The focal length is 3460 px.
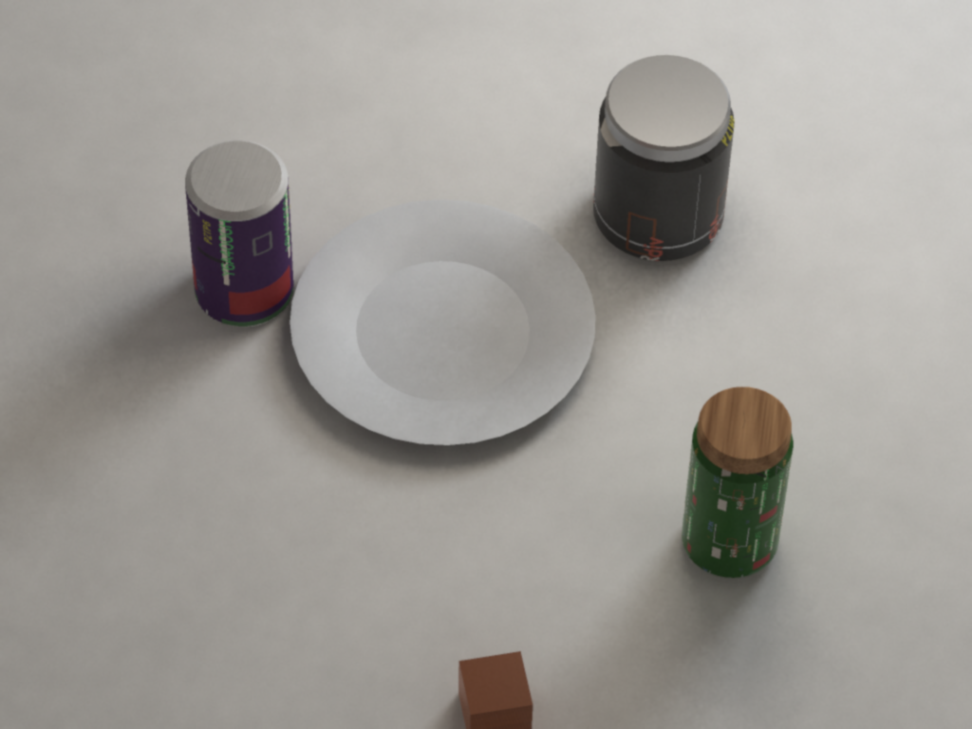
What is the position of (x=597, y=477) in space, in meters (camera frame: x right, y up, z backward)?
(0.072, -0.073, -2.227)

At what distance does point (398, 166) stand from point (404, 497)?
273mm

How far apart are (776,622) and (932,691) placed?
0.106m

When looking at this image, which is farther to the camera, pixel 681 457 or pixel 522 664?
pixel 681 457

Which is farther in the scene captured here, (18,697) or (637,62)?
(637,62)

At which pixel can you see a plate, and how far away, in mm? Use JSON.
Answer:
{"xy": [442, 322], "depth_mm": 2293}

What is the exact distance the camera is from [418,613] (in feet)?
7.104

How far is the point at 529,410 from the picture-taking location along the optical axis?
224.0cm

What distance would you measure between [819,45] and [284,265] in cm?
44.1

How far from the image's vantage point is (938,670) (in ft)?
7.043

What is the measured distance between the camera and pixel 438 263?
232.2 cm

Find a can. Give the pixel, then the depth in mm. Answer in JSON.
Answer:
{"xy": [240, 233], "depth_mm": 2207}

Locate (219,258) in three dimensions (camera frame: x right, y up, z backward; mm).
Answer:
(-172, 68, -2232)

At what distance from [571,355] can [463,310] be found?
84 mm

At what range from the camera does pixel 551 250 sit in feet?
7.599

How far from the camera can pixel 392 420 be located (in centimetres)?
223.5

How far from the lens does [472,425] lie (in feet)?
7.329

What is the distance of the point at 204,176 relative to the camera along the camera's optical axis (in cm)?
221.2
